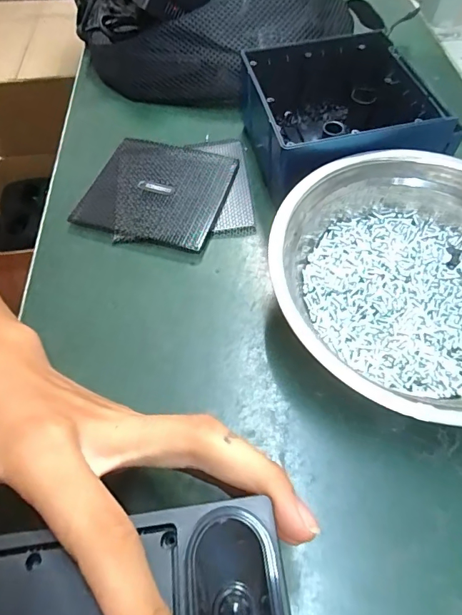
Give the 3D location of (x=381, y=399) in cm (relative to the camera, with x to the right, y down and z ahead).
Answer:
(6.9, 4.0, 20.9)

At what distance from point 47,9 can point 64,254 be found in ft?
6.392

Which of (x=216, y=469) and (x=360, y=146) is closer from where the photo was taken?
(x=216, y=469)

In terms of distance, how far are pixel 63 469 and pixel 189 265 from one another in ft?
0.573

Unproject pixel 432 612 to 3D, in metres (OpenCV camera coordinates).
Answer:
(0.091, 0.134, 0.223)

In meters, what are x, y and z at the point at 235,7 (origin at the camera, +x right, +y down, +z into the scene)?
(0.005, -0.269, 0.351)

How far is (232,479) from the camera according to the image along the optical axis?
177 mm

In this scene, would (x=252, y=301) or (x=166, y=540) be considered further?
(x=252, y=301)

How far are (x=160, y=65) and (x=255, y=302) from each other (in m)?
0.254

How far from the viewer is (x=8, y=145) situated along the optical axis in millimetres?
946

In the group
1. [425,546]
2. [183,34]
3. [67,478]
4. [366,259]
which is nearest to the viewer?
[67,478]

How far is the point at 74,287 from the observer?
318 millimetres

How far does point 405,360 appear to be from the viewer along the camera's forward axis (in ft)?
0.853

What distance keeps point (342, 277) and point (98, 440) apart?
0.563 ft

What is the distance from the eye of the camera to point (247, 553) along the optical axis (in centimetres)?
16.5

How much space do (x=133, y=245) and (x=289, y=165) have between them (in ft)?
0.423

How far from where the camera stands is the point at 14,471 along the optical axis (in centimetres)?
17.0

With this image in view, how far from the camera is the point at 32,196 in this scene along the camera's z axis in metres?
0.996

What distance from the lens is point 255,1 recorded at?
0.349 meters

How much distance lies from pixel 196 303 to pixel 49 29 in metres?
2.043

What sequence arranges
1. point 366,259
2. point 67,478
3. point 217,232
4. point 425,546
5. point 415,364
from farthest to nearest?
point 217,232, point 366,259, point 415,364, point 425,546, point 67,478

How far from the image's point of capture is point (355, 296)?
276mm

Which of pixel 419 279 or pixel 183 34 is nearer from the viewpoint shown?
pixel 419 279
